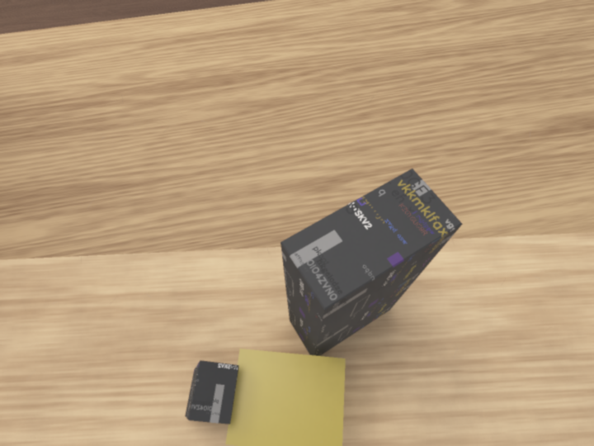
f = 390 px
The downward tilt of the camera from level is 64°.
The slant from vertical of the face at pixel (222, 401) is 73°.
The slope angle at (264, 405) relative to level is 0°.
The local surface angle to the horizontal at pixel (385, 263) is 0°.
